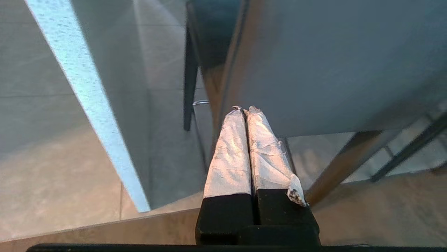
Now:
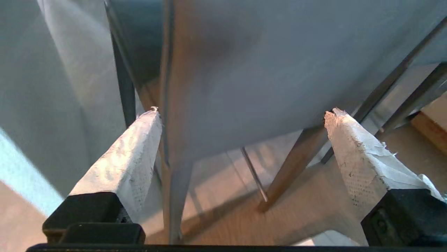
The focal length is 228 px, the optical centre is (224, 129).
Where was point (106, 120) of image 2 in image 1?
[167, 103]
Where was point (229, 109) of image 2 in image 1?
[279, 94]
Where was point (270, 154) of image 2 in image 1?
[315, 160]
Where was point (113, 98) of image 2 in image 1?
[176, 85]
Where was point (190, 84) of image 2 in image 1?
[250, 65]
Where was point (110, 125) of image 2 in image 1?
[170, 108]
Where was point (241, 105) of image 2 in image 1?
[290, 93]
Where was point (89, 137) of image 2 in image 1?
[151, 115]
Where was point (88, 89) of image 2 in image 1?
[157, 74]
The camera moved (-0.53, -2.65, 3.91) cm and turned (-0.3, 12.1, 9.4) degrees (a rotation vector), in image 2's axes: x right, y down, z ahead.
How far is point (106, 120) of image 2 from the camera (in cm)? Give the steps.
Same point in image 1: (167, 103)
Lens distortion: small
Without the rotation = (167, 103) rotated by (0.3, -12.1, -9.4) degrees = (108, 114)
Disparity in y = 114 - 120 = -6 px, too small to triangulate
Depth by eye ≈ 94.9 cm
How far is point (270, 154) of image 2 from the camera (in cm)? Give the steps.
Same point in image 1: (315, 160)
Lens distortion: small
Without the rotation = (315, 160) rotated by (0.3, -12.1, -9.4) degrees = (266, 146)
Disparity in y = 146 - 154 = -8 px, too small to triangulate
Depth by eye ≈ 103.0 cm
